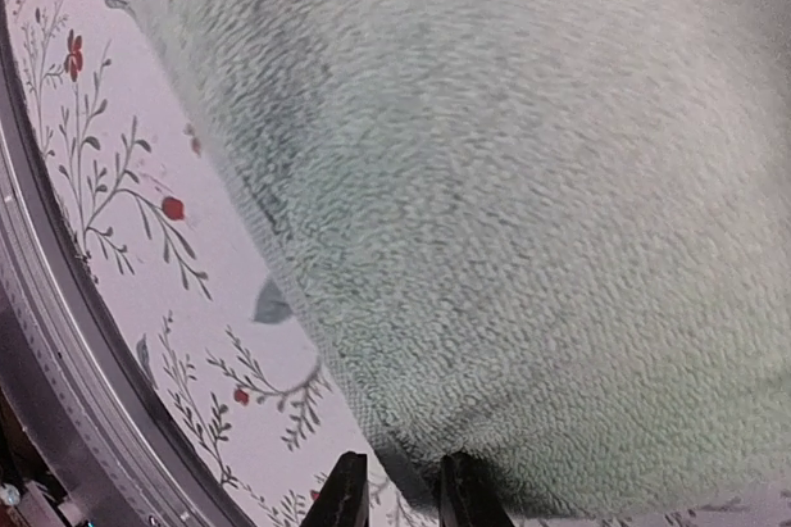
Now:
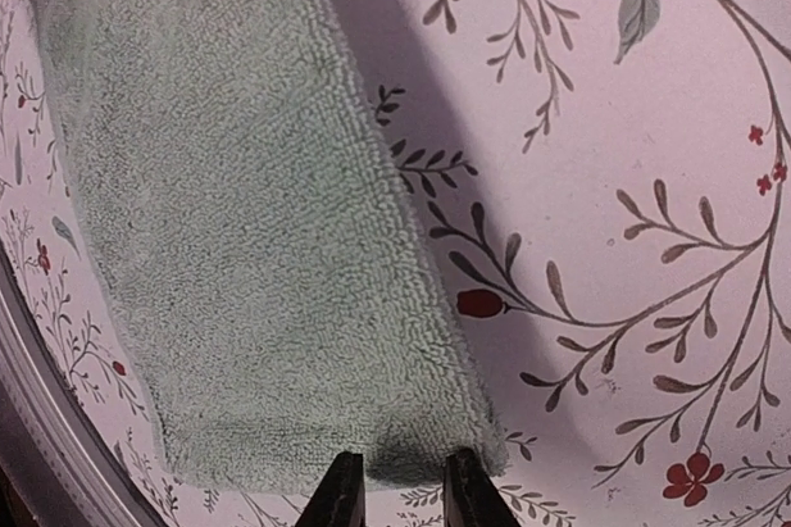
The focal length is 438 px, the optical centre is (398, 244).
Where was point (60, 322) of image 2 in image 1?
[83, 151]
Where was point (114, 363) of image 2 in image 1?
[165, 201]
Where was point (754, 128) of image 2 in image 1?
out of view
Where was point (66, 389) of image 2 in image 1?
[73, 264]
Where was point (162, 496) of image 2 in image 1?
[203, 421]
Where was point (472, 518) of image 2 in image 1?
on the gripper
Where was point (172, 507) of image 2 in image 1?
[218, 437]
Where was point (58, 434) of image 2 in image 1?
[56, 327]
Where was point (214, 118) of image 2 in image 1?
out of view
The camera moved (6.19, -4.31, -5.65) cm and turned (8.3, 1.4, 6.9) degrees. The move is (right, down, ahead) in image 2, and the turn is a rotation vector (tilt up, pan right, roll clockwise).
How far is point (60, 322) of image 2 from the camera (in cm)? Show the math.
In image 1: (83, 151)
Lens distortion: too large to triangulate
Depth ≈ 18.5 cm
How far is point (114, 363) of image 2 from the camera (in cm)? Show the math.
In image 1: (165, 201)
Lens distortion: too large to triangulate
Depth ≈ 16.9 cm
